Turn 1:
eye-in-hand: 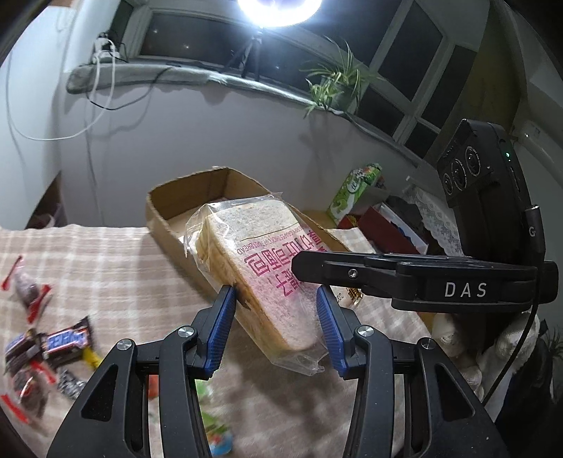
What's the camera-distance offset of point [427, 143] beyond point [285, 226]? 145.1 centimetres
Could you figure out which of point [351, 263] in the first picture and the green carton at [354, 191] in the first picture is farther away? The green carton at [354, 191] in the first picture
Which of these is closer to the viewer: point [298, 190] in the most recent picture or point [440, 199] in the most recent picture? Point [298, 190] in the most recent picture
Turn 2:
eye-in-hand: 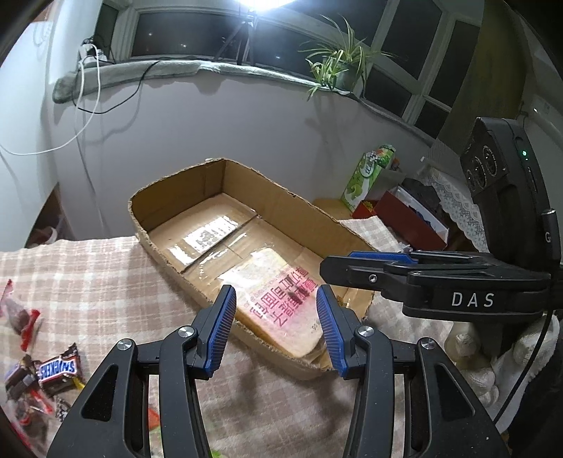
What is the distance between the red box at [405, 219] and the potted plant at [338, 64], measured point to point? 55.6 centimetres
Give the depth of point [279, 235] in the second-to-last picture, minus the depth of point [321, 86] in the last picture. -31.7 centimetres
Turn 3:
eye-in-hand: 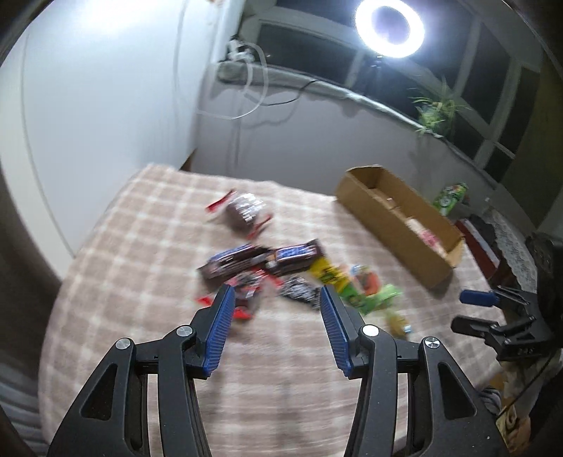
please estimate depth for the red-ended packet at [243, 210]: 26.6 centimetres
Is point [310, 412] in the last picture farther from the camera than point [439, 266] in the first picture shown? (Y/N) Y
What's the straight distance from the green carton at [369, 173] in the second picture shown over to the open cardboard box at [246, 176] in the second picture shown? 63.8 centimetres
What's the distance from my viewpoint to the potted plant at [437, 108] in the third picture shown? 54.3 centimetres
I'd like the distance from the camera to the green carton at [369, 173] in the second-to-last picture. 76.4 centimetres
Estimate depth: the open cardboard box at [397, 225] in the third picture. 29.8 centimetres
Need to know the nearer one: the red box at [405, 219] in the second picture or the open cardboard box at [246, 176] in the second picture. The open cardboard box
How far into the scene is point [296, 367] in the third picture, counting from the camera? 16.9 centimetres
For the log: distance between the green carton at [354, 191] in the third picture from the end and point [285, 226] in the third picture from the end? 78.2 centimetres
